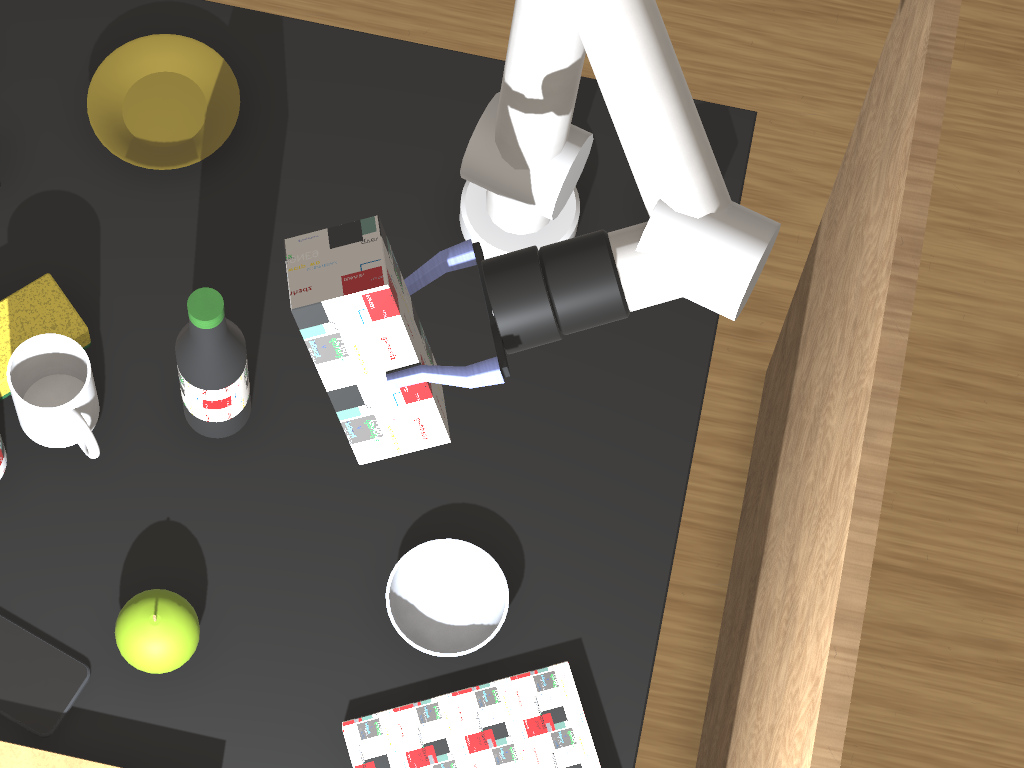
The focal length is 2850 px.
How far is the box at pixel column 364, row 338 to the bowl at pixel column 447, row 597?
0.39 m

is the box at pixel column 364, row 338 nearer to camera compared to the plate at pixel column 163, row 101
Yes

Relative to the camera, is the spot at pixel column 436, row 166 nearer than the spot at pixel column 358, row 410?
No

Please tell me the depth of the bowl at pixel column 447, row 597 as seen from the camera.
2.49 m

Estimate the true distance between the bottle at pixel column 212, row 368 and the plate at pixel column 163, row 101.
0.36 m

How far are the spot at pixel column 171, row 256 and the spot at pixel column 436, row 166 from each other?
0.26 m

